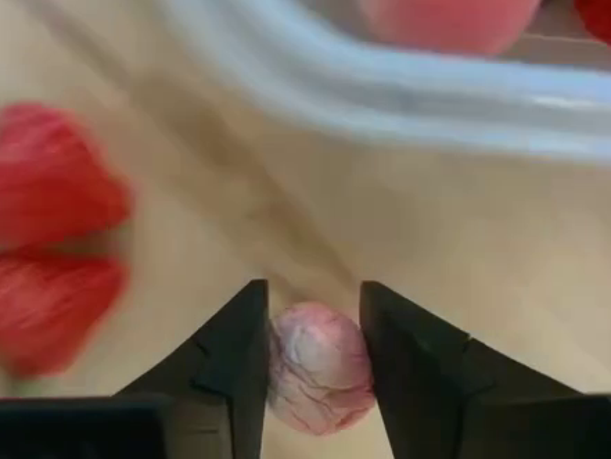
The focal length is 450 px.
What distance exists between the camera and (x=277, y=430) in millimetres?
130

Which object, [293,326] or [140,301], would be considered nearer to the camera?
[293,326]

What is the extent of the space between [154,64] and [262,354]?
74 millimetres

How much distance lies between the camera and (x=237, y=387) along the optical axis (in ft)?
0.202

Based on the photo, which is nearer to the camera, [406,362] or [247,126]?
[406,362]

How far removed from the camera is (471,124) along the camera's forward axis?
111mm

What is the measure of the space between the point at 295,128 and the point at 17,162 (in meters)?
0.062

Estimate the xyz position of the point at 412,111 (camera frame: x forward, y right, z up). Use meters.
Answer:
(0.110, 0.026, 0.028)

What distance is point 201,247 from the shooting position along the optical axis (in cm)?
11.8

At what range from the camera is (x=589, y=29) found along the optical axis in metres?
0.103

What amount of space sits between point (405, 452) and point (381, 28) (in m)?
0.085

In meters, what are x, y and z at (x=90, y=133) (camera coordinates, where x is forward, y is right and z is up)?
(0.111, -0.054, 0.024)

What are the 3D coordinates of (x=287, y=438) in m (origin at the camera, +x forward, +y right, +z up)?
(0.131, -0.005, -0.061)

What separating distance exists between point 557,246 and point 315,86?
0.074m

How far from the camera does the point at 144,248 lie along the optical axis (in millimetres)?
118

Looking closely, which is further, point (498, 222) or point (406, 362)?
point (498, 222)

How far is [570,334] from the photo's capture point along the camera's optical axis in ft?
0.410

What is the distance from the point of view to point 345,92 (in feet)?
0.359

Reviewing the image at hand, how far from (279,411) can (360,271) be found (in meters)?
0.042

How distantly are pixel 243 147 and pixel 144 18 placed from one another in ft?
0.126

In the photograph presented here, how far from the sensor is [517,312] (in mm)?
123
